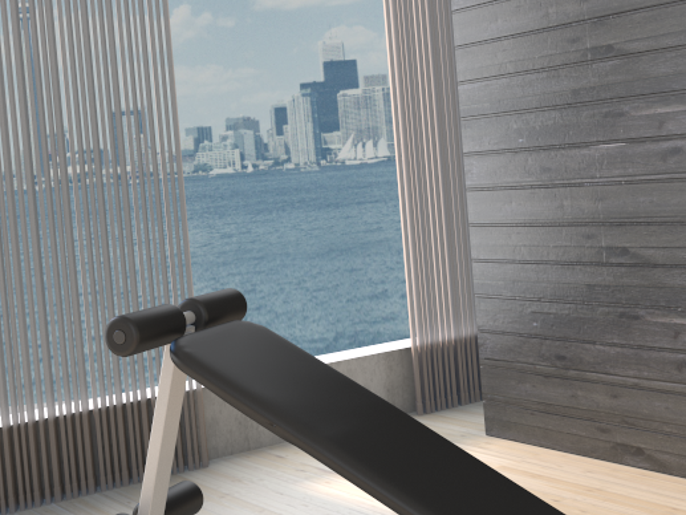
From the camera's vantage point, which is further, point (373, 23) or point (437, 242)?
point (373, 23)

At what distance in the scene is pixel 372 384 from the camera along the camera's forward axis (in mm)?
4624

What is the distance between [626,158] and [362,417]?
155cm

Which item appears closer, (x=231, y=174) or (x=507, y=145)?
(x=507, y=145)

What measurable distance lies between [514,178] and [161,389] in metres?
1.82

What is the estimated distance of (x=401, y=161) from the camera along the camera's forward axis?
15.0 feet

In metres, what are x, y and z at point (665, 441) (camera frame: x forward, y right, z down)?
(3.55, 0.97, 0.55)

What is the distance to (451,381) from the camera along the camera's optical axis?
4751mm

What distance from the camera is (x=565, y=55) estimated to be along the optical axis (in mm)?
3695

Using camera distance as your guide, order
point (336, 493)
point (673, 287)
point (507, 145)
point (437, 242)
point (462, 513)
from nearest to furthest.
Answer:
point (462, 513)
point (673, 287)
point (336, 493)
point (507, 145)
point (437, 242)

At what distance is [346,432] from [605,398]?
1.67 m

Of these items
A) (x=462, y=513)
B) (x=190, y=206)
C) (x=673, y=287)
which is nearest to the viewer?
(x=462, y=513)

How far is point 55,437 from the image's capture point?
3.84 metres

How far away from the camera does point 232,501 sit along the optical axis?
368 centimetres

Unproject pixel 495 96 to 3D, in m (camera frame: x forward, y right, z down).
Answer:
(3.99, 0.52, -0.55)

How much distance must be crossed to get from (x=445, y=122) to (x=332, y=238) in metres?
28.8

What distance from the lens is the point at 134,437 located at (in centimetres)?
407

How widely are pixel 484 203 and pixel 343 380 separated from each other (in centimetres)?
174

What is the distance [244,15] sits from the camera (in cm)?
3284

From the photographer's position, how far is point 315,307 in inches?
1321

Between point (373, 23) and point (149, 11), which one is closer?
point (149, 11)

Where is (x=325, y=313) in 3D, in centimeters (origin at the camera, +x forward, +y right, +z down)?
(3358, -49, 160)

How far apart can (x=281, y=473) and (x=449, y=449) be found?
1.65 metres
